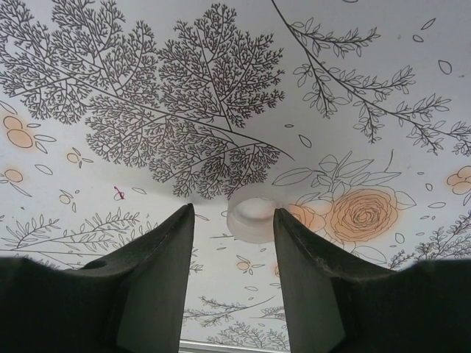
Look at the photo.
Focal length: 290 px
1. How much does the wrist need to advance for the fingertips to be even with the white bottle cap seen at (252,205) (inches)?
0.3
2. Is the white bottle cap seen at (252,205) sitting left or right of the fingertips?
right
